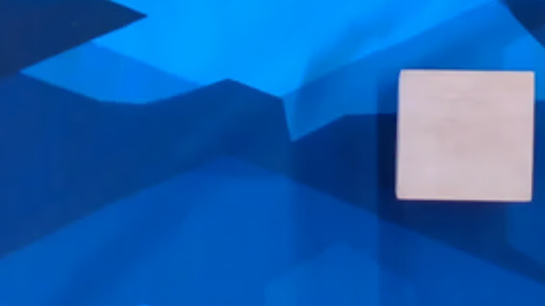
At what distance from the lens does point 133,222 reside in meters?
0.459

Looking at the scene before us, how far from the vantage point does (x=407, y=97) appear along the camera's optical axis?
0.388 metres

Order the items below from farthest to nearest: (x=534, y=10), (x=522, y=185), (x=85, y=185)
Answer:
(x=85, y=185) → (x=534, y=10) → (x=522, y=185)

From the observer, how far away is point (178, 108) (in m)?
0.455

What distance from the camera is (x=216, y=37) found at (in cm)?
45.2

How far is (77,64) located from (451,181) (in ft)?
0.660

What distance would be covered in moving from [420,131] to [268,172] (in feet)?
0.310

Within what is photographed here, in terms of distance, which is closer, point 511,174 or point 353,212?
point 511,174

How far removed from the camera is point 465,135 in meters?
0.384

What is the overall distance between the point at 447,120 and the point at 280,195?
10.5 centimetres

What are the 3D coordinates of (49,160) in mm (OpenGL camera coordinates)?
(-112, -4, -463)

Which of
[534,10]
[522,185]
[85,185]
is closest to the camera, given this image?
[522,185]

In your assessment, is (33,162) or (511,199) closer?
(511,199)

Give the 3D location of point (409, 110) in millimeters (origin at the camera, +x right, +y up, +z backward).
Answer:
(61, 19, -388)

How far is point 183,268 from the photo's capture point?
1.495 feet

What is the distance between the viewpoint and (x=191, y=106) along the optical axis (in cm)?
45.4

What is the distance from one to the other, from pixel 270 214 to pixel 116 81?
0.103 metres

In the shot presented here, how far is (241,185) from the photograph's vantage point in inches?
17.77

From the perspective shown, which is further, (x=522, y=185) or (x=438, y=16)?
(x=438, y=16)

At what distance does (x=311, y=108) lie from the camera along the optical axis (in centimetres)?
44.6

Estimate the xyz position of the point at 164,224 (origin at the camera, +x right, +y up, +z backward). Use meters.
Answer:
(-0.054, -0.036, -0.457)

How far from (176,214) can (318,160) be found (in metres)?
0.078

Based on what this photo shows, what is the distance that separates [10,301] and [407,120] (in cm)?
22.6
